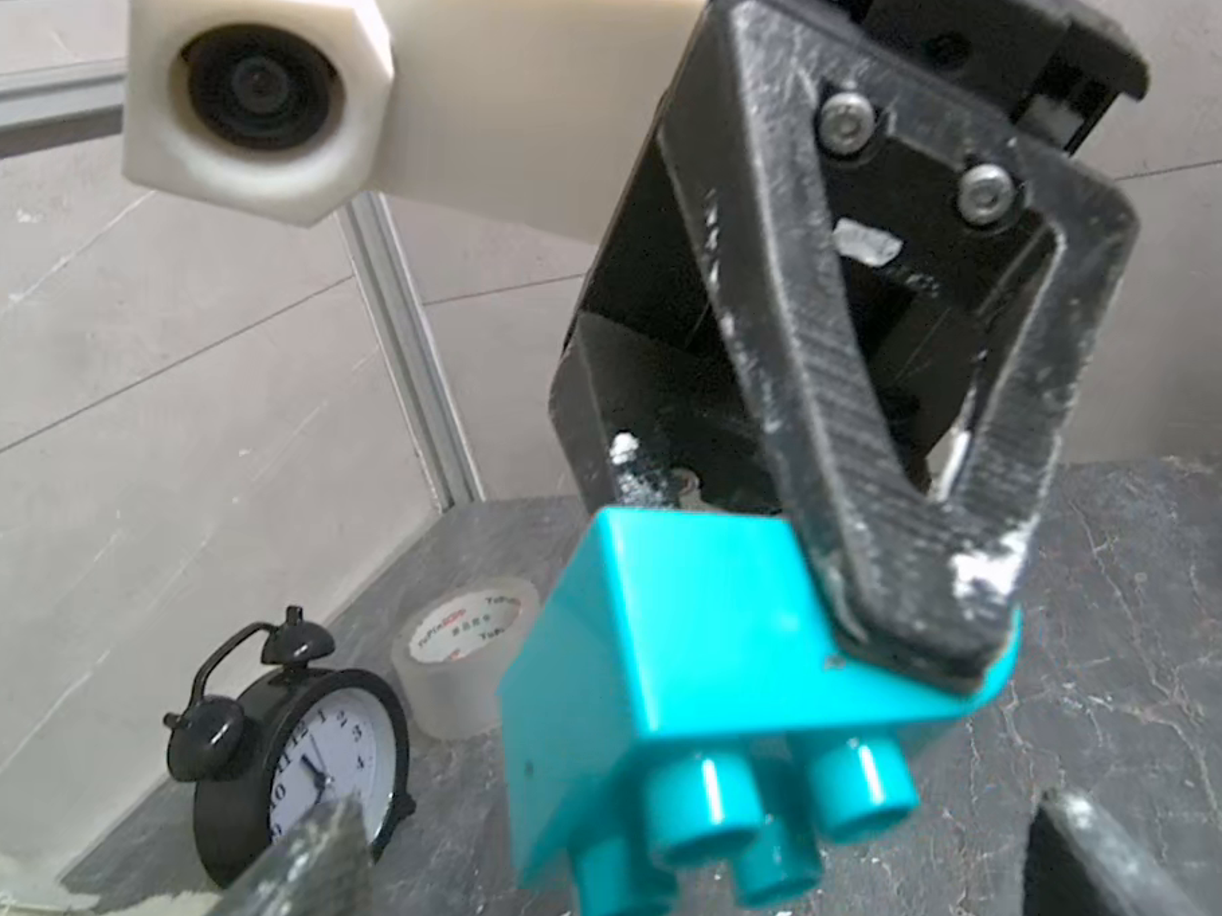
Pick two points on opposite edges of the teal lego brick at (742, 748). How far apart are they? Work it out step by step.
Physical span ~ 3.5 cm
Edge pixels: (534, 629), (886, 831)
Apparent span = sqrt((886 - 534)**2 + (831 - 629)**2) = 406 px
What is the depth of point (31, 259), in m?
0.605
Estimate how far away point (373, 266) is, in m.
0.870
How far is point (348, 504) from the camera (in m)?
0.820
